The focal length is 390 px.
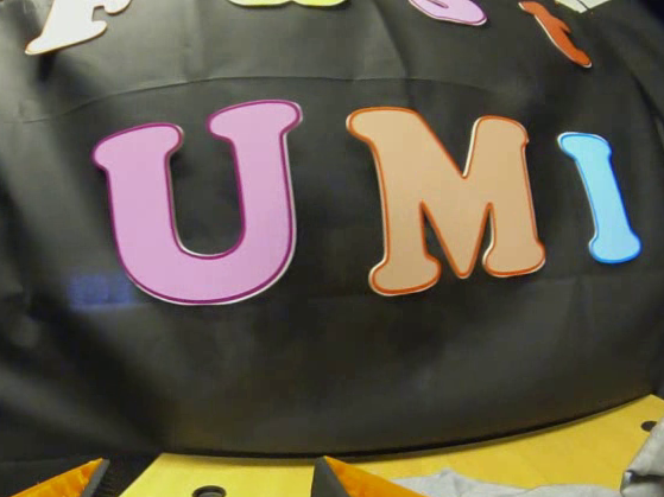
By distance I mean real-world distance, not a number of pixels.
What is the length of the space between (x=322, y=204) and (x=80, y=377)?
0.503 meters

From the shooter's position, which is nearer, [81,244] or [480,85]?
[81,244]

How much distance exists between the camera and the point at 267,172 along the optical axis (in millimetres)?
521

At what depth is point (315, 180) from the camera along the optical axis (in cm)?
54.7

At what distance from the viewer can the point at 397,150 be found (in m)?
0.567

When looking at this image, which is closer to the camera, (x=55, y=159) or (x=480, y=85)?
(x=55, y=159)

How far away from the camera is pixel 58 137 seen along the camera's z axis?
497mm

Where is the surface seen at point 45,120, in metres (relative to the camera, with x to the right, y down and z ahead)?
(-0.468, -0.284, 0.493)

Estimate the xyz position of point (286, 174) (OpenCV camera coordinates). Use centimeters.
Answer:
(-5.9, -11.8, 52.6)

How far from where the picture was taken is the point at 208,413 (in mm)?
526

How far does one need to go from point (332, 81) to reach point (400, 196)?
0.240 meters

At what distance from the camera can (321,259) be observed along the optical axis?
53.9cm

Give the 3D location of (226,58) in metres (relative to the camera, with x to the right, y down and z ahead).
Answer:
(-0.148, -0.374, 0.560)

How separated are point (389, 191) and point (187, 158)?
303 mm

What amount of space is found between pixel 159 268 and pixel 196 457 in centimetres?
39.0

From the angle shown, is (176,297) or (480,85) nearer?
(176,297)

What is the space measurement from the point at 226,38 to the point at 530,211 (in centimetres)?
60.4

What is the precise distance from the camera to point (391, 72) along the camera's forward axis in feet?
1.983

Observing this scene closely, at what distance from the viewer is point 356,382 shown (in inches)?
21.49

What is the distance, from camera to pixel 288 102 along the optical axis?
516 mm

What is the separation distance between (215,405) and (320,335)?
0.689 feet
